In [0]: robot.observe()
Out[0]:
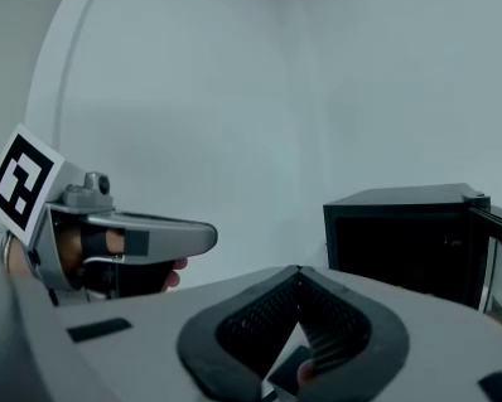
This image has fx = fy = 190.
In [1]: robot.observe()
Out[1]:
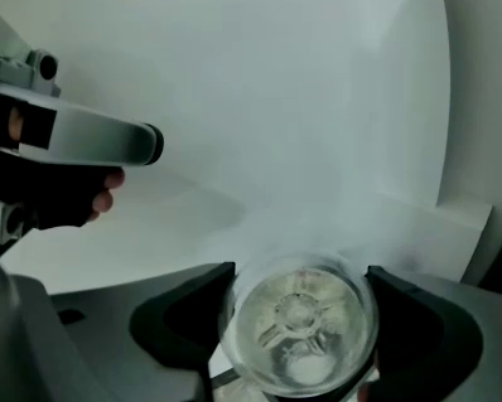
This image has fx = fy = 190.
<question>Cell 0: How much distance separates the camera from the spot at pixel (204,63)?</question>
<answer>around 0.633m</answer>
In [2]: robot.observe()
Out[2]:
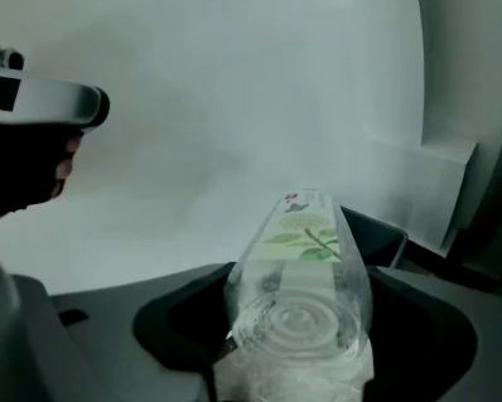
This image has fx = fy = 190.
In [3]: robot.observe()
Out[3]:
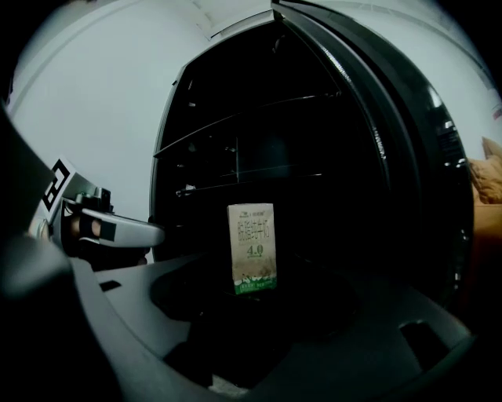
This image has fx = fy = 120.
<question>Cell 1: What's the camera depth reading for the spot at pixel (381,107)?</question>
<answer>around 0.296m</answer>
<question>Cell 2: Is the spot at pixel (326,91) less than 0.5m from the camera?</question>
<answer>yes</answer>
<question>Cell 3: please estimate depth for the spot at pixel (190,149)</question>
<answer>around 0.192m</answer>
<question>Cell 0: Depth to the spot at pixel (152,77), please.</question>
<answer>around 0.542m</answer>
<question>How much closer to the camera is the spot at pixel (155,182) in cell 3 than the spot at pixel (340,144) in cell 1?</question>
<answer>0.107m</answer>
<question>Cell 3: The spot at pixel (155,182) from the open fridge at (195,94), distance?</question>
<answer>around 0.302m</answer>
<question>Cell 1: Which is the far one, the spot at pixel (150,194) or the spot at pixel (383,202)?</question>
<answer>the spot at pixel (383,202)</answer>
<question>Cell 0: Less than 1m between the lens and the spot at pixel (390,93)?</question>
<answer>yes</answer>
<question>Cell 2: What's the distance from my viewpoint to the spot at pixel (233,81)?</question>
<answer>around 0.254m</answer>
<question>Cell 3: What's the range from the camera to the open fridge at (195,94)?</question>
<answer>around 0.280m</answer>
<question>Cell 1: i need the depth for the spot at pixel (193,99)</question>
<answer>around 0.218m</answer>
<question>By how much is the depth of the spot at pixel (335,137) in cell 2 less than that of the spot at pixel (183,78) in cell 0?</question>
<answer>0.231m</answer>
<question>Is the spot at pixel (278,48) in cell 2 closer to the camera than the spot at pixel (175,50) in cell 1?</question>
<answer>no</answer>
